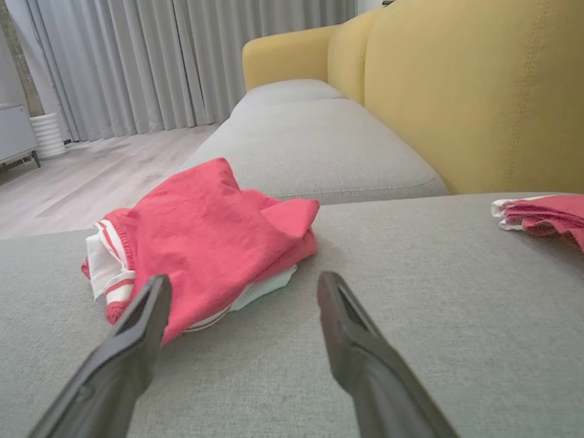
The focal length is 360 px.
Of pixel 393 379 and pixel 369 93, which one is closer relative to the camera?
pixel 393 379

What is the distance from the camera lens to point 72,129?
11.950ft

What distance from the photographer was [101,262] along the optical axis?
0.896ft

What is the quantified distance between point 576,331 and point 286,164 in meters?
0.543

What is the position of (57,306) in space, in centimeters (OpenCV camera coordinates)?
(-20.5, 7.6, 28.6)

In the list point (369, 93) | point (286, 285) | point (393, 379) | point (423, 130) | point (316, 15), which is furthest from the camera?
point (316, 15)

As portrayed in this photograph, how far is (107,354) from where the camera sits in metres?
0.071

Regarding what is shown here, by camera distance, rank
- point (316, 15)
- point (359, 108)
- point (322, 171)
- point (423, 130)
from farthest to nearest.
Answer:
point (316, 15)
point (359, 108)
point (423, 130)
point (322, 171)

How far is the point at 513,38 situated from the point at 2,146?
295.3cm

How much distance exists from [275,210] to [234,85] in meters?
3.550

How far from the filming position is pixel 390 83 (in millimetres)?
1189

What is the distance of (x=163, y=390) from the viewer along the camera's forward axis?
0.205 meters

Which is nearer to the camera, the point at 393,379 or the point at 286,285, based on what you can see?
the point at 393,379

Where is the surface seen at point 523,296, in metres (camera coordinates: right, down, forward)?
(0.163, 0.055, 0.274)

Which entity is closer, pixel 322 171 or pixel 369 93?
pixel 322 171

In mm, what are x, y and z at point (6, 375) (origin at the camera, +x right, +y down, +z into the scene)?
(-200, 109, 218)

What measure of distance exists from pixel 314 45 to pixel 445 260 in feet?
8.766

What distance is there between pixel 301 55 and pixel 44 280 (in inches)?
106.45

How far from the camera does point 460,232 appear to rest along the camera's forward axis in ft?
1.220

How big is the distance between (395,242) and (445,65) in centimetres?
56.7

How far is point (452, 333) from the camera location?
0.793 feet

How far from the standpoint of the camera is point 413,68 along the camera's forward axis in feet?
3.212

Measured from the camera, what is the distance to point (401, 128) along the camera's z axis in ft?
3.489
